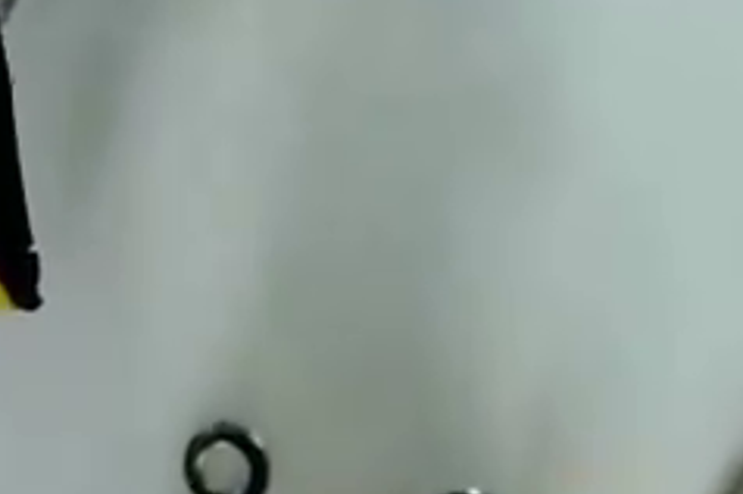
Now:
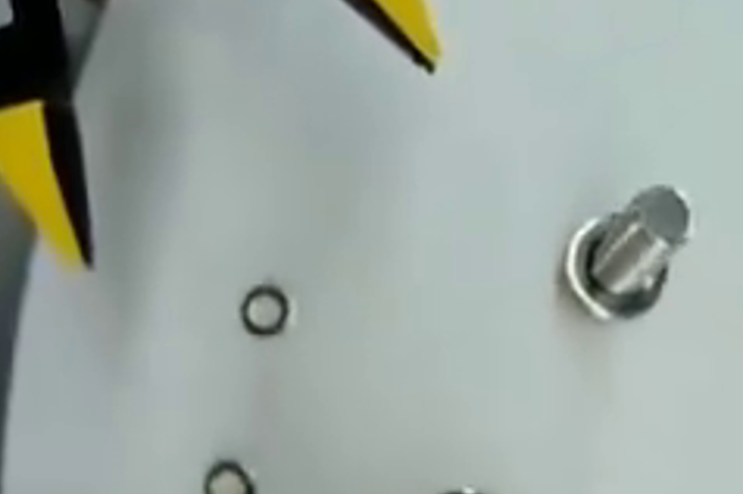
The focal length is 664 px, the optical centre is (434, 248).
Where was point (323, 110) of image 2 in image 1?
[384, 120]
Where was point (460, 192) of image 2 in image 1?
[598, 329]
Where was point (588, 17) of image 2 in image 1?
out of view
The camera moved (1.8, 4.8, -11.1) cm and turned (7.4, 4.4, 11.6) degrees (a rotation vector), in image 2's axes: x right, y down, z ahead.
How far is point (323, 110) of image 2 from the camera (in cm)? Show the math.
In image 1: (384, 120)
Lens distortion: small
Without the rotation = (384, 120) rotated by (-7.4, -4.4, -11.6) degrees = (318, 224)
Shift in y = 224 - 110 = 114 px
Pixels from centre = 224 - 248 = -24 px
Depth = (focal length * move down - pixels from centre * move ahead) / shift = (664 * 4.8 - (-24) * (-11.1)) / 114 = (3187.2 - 266.4) / 114 = 2920.8 / 114 = 25.6 cm
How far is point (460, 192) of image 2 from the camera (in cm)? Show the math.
In image 1: (598, 329)
Lens distortion: small
Without the rotation = (598, 329) rotated by (-7.4, -4.4, -11.6) degrees = (570, 385)
Shift in y = 385 - 192 = 193 px
Pixels from centre = 385 - 248 = 137 px
Depth = (focal length * move down - pixels from centre * move ahead) / shift = (664 * 4.8 - 137 * (-11.1)) / 193 = (3187.2 - (-1520.7)) / 193 = 4707.9 / 193 = 24.4 cm
